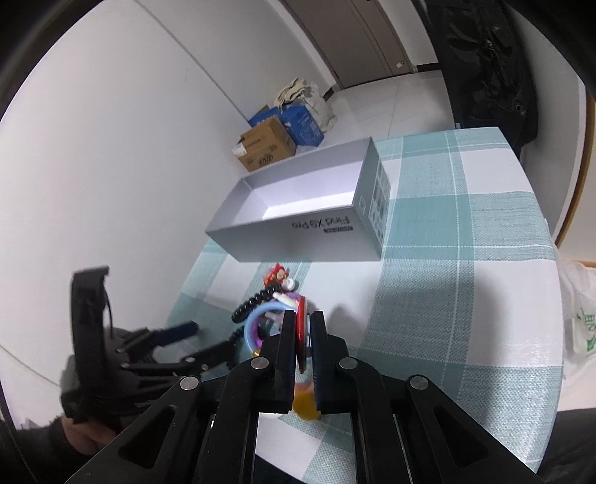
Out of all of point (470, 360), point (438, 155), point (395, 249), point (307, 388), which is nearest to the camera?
point (470, 360)

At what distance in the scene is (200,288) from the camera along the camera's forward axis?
297mm

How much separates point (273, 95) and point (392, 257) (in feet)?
5.672

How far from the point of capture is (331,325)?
16.9 centimetres

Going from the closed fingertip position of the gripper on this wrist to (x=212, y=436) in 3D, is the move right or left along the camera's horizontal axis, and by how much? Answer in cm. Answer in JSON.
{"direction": "left", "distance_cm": 2.3}

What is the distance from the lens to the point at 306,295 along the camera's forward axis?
0.201 m

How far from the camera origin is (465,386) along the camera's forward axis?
0.094 m

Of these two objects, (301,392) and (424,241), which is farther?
(424,241)

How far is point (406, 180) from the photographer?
0.711 ft

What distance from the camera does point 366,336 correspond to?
0.493ft

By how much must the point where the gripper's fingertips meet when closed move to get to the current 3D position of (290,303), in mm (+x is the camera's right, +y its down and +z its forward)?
(-11, -3, 35)

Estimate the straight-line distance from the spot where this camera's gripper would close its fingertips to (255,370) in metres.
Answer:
0.063

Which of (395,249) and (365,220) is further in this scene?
(395,249)

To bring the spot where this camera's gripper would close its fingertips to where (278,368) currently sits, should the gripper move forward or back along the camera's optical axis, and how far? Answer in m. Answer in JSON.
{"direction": "back", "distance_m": 0.055}

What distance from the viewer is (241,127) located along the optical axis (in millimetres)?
1194

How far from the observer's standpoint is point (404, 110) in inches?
44.96

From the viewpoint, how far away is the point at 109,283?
699 mm

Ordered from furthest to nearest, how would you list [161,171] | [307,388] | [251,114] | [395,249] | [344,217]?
[251,114]
[161,171]
[395,249]
[344,217]
[307,388]

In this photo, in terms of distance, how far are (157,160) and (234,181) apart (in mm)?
461

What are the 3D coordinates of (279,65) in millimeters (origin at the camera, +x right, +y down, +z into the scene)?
(-201, -1582, 1386)

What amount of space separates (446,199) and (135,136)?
115.0 cm

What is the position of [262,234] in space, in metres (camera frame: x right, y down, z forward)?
(-0.038, -0.021, 0.206)

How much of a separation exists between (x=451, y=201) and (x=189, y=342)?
32.3cm

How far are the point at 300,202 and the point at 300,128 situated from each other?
1.144 m

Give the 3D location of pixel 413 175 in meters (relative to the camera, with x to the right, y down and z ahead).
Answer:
(0.118, -0.088, 0.215)

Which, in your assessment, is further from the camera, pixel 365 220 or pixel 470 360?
pixel 365 220

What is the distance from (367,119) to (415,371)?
1.564m
